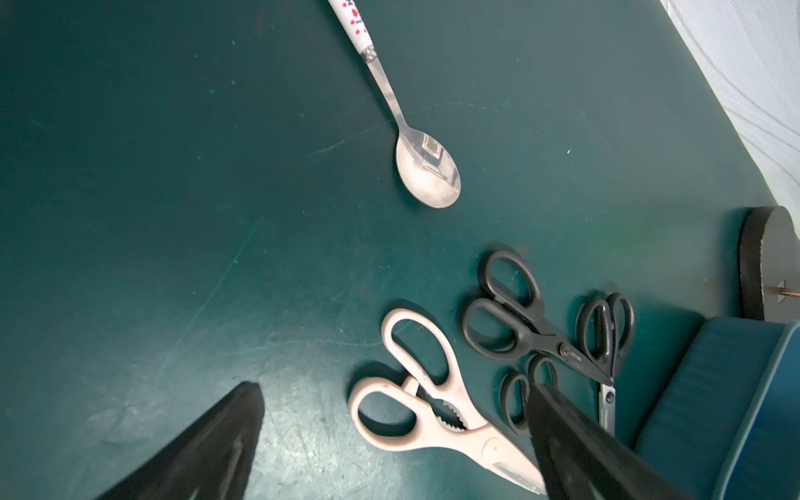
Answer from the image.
To line the gripper up with the metal spoon near (x=426, y=173) in its own frame, it must move 47 millimetres up.
Relative to the gripper, the metal spoon near (x=426, y=173) is on the right.
In the pointing direction, the distance still to close between the jaws and the metal spoon near (x=426, y=173) is 106 millimetres.
